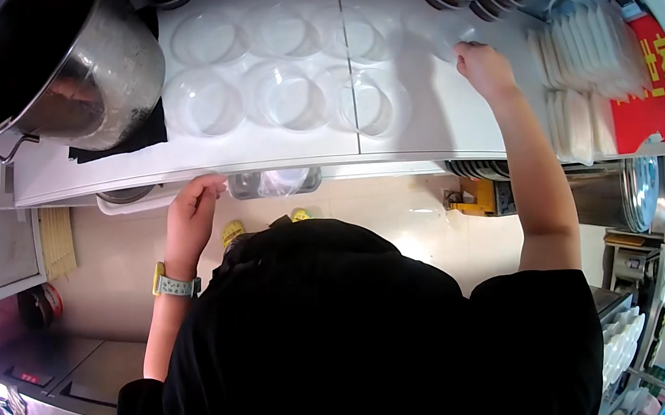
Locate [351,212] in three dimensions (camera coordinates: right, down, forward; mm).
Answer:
(93, 24, 1460)

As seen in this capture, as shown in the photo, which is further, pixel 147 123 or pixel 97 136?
pixel 147 123

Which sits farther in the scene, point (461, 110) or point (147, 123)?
point (461, 110)

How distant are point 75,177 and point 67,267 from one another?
115.0 cm

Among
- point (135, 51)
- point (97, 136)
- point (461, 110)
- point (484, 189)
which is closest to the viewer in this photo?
point (135, 51)

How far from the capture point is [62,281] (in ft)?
3.398

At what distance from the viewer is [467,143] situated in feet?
1.643

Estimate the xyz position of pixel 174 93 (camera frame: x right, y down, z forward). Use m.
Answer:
(-0.249, -0.184, 0.398)

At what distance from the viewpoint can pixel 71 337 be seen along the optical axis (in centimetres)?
97.5

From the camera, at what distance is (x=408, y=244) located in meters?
1.522

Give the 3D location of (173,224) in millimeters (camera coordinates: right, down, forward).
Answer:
(-209, 22, 350)

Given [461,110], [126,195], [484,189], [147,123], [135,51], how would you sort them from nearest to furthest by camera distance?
[135,51] → [147,123] → [461,110] → [126,195] → [484,189]

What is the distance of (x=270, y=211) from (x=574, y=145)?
123.7cm

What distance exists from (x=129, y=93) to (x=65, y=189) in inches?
10.68

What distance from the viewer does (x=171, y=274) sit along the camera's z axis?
34.3cm

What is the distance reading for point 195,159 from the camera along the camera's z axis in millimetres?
417

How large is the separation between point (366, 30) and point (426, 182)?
118.1 centimetres

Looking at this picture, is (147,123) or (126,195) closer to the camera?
(147,123)

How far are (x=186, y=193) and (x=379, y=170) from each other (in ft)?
2.292

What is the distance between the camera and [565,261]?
0.849 feet

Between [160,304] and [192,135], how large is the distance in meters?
0.256

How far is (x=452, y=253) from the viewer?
156.3cm

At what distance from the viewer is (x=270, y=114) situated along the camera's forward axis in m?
0.428
